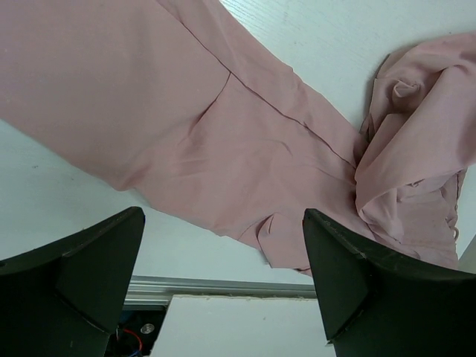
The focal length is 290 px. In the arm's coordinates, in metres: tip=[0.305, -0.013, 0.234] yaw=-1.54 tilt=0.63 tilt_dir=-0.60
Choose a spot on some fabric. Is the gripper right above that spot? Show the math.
Fabric: pixel (158, 96)
Spot straight below the gripper: (154, 129)
Offset right in the picture ≈ 0.007 m
Offset up in the picture ≈ 0.037 m
Picture right, in the arm's axes = (cos(yaw), sin(yaw)) = (cos(-1.54), sin(-1.54)) = (0.031, -1.000)
Picture up, in the arm's axes = (-sin(yaw), cos(yaw)) = (1.000, 0.031)
Move = offset right × picture right + offset up × picture up = 0.007 × (0.031, -1.000) + 0.037 × (1.000, 0.031) = (0.037, -0.006) m
Goal = tip + move = (0.305, -0.013) + (0.037, -0.006) = (0.342, -0.019) m
Length of the move = √(0.037² + (-0.006)²) = 0.037 m
Lined up (within 0.02 m)? 0.037 ≥ 0.02, so no
